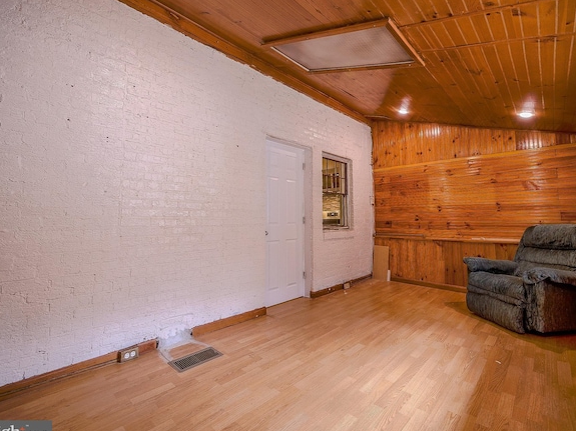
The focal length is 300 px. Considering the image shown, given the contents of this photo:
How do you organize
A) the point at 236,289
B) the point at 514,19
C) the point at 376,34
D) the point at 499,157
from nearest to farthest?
the point at 514,19 → the point at 376,34 → the point at 236,289 → the point at 499,157

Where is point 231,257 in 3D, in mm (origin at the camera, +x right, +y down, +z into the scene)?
(-614, 458, 3305)

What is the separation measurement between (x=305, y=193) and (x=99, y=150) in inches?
107

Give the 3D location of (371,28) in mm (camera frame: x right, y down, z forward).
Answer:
(677, -1523, 2350)

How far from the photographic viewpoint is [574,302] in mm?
2784

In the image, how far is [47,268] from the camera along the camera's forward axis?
2.14 metres

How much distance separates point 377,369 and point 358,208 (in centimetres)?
337

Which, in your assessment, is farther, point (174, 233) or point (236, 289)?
point (236, 289)

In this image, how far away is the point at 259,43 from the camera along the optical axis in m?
3.14

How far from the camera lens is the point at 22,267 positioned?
204 centimetres

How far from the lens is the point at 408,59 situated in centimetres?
273

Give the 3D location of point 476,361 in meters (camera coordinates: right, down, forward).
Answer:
(1.49, 1.16, 2.36)

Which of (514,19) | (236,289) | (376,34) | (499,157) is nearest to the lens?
(514,19)

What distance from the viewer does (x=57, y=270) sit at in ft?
7.14

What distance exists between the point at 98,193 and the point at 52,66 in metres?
0.96

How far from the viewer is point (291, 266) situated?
425cm

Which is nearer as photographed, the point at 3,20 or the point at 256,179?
the point at 3,20

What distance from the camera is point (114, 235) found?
8.05 feet

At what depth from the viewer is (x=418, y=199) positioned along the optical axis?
5.11m

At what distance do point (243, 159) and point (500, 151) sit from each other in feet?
12.4

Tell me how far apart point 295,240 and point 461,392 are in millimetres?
2688

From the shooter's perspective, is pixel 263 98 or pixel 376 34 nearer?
pixel 376 34

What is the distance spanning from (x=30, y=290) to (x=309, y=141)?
3.46m
